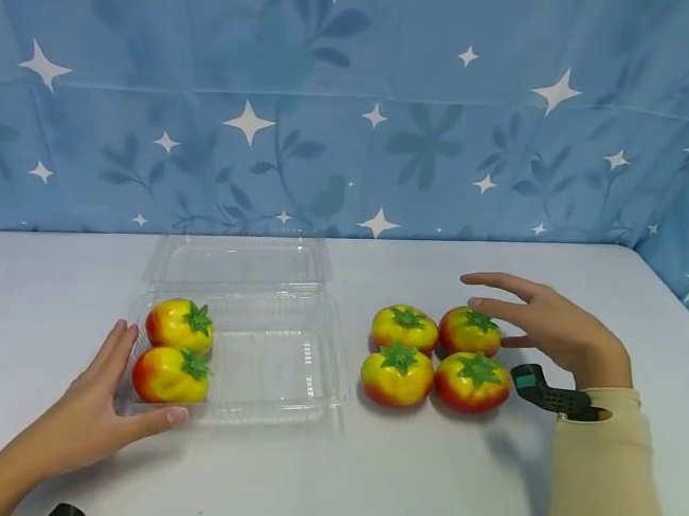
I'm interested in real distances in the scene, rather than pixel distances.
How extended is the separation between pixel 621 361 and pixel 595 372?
0.02m

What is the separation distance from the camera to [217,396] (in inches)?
20.47

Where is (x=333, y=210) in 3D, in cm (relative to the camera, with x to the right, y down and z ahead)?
(-1.7, -7.7, 73.1)

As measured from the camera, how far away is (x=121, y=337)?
481 mm

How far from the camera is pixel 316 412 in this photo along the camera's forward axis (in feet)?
1.67

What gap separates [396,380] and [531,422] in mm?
159

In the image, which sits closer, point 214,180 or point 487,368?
point 487,368

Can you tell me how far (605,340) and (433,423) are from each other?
0.19 m

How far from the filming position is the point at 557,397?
421 mm

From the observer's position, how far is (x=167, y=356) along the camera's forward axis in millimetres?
456

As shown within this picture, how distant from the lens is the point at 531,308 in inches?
18.66

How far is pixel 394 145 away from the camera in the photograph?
2.183 feet

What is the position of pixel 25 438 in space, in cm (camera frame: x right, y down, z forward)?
(-25.4, 16.0, 37.8)

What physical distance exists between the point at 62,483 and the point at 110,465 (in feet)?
0.13

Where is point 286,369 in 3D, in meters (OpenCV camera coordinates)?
(-0.065, 0.140, 0.551)

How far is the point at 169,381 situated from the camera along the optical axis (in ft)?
1.45

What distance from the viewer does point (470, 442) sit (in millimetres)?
497

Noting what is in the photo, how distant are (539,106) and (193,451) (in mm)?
596

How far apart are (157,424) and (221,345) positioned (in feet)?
0.54

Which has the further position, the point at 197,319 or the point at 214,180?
the point at 214,180
